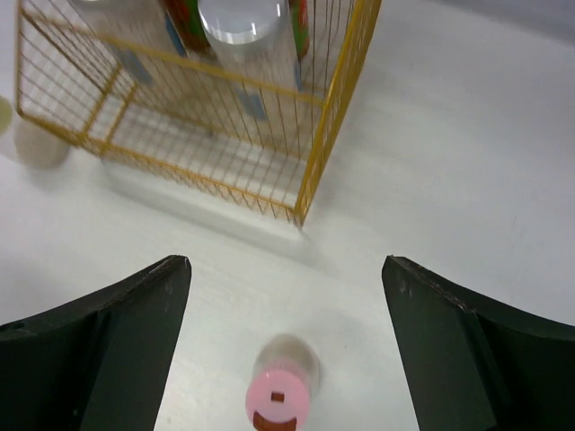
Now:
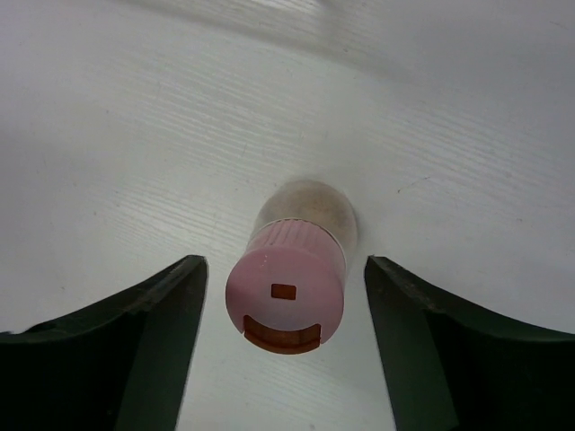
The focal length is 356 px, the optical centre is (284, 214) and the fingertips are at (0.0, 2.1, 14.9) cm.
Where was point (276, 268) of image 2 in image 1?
[274, 382]
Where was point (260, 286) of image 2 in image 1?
[264, 393]
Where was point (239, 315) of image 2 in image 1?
[251, 412]
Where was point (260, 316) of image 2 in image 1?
[263, 412]
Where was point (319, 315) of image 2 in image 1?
[296, 412]
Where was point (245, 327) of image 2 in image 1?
[254, 419]
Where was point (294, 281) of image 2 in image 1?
[283, 390]
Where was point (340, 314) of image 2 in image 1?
[306, 415]
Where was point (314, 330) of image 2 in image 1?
[293, 423]
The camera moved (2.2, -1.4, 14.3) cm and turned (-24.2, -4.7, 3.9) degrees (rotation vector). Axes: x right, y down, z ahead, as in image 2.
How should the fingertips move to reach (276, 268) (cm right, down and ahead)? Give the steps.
Same point in image 1: (274, 382)
Lens distortion: small
Corrected for the turn = (274, 382) rotated by (24.2, 4.7, -3.9) degrees = (309, 220)
Shift in y = 220 - 268 = -48 px
Pixels from centre = 220 - 214 = 6 px
Depth = (focal length * move down - pixels from centre * move ahead) / shift = (356 * (-1.4) - 6 * 14.3) / (-48) = (-498.4 - 85.8) / (-48) = -584.2 / (-48) = 12.2 cm
Right of the camera = (x - centre x) * depth / focal length = (276 - 284) * 12.2 / 356 = -0.3 cm
Down from the camera = (y - centre y) * depth / focal length = (268 - 214) * 12.2 / 356 = 1.9 cm
From the fingertips = (right, down, depth) - fingertips = (-0.3, 1.9, 12.2) - (0.0, 2.1, 14.9) = (-0.3, -0.2, -2.7) cm
If I closed now, would that point be between the fingertips? no
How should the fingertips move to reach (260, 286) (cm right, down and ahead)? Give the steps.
Same point in image 1: (264, 393)
Lens distortion: small
Corrected for the turn = (264, 393) rotated by (24.2, 4.7, -3.9) degrees = (300, 229)
Shift in y = 229 - 286 = -57 px
Pixels from centre = 229 - 214 = 15 px
Depth = (focal length * move down - pixels from centre * move ahead) / shift = (356 * (-1.4) - 15 * 14.3) / (-57) = (-498.4 - 214.5) / (-57) = -712.9 / (-57) = 12.5 cm
Right of the camera = (x - centre x) * depth / focal length = (260 - 284) * 12.5 / 356 = -0.8 cm
Down from the camera = (y - centre y) * depth / focal length = (286 - 214) * 12.5 / 356 = 2.5 cm
From the fingertips = (right, down, depth) - fingertips = (-0.8, 2.5, 12.5) - (0.0, 2.1, 14.9) = (-0.8, 0.4, -2.4) cm
If I closed now, would that point be between the fingertips? maybe
